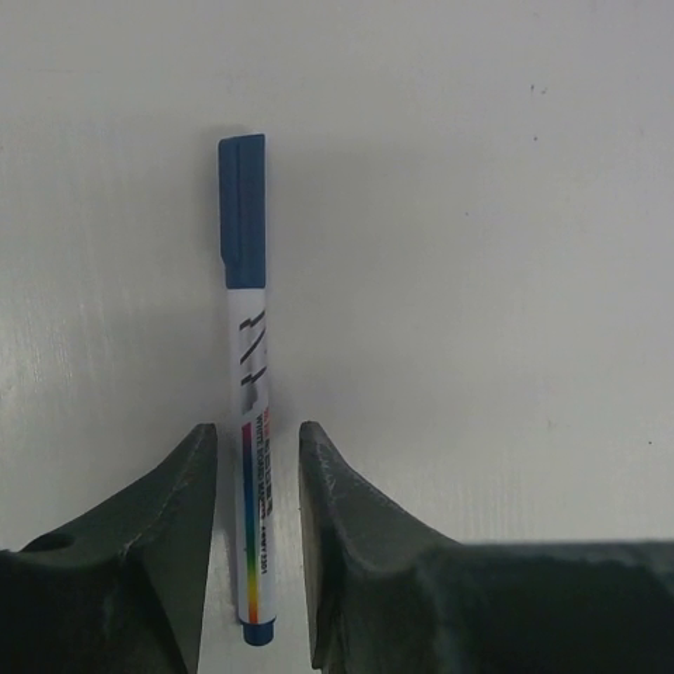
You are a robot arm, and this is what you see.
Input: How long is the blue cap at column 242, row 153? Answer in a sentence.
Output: I'd guess 3.9 cm.
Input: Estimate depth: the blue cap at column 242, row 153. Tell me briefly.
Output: Approximately 13.9 cm.
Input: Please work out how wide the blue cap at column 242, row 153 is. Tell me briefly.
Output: Best guess: 1.1 cm.
